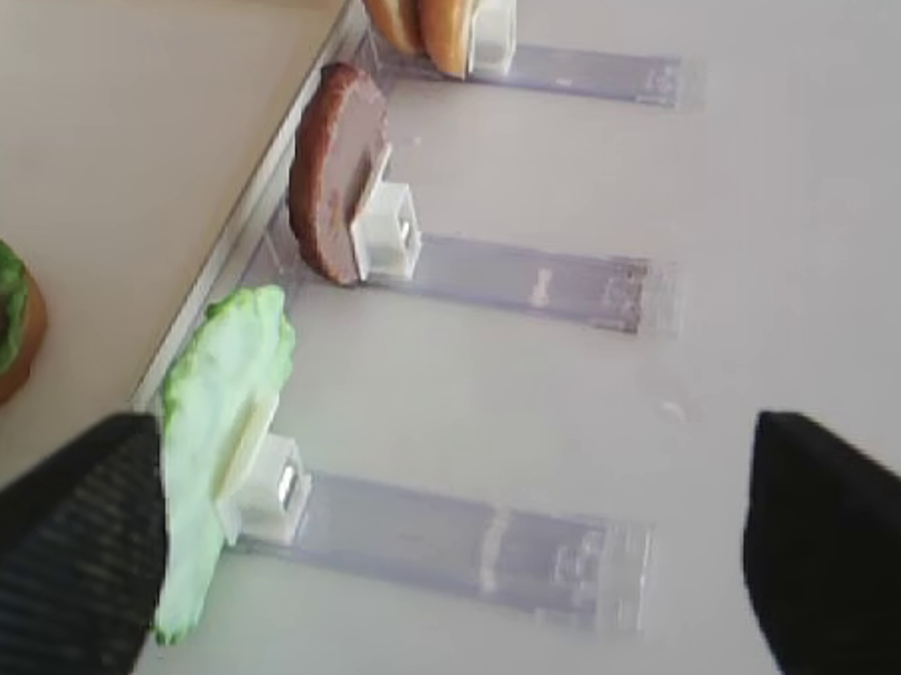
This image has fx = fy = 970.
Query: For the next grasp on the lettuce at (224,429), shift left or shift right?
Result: left
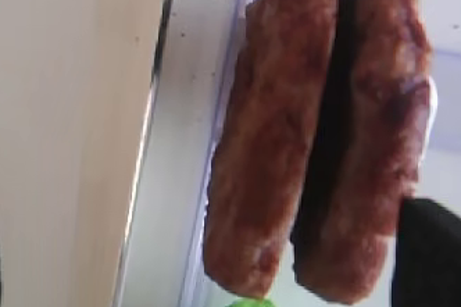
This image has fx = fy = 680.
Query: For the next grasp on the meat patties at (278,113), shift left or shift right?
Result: right
